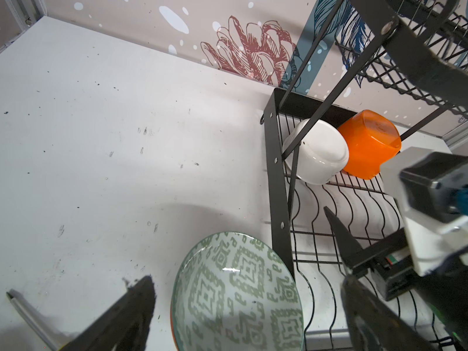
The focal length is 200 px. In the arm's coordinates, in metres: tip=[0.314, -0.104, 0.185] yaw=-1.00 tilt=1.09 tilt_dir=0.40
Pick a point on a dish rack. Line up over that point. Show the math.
Dish rack: pixel (434, 56)
Going straight down, the gripper lands at: (204, 301)
Error right in the picture ≈ 0.103 m
Error up in the picture ≈ 0.116 m
Picture right, in the arm's axes = (cos(yaw), sin(yaw)) = (cos(-1.00), sin(-1.00)) = (0.540, -0.841)
Picture up, in the arm's axes = (-sin(yaw), cos(yaw)) = (0.841, 0.540)
Move = error right × picture right + error up × picture up = 0.103 × (0.540, -0.841) + 0.116 × (0.841, 0.540) = (0.153, -0.024) m
Target = tip + move = (0.314, -0.104) + (0.153, -0.024) = (0.467, -0.128) m
Length of the move = √(0.153² + (-0.024)²) = 0.155 m
Lined up already (within 0.02 m)? 0.155 ≥ 0.02, so no
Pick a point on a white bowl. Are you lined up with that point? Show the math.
White bowl: pixel (323, 150)
Going straight down, the gripper lands at: (204, 301)
Error right in the picture ≈ 0.165 m
Error up in the picture ≈ 0.195 m
Picture right, in the arm's axes = (cos(yaw), sin(yaw)) = (cos(-1.00), sin(-1.00)) = (0.540, -0.841)
Picture up, in the arm's axes = (-sin(yaw), cos(yaw)) = (0.841, 0.540)
Move = error right × picture right + error up × picture up = 0.165 × (0.540, -0.841) + 0.195 × (0.841, 0.540) = (0.253, -0.033) m
Target = tip + move = (0.314, -0.104) + (0.253, -0.033) = (0.567, -0.137) m
Length of the move = √(0.253² + (-0.033)²) = 0.255 m
Lined up (within 0.02 m)? 0.255 ≥ 0.02, so no
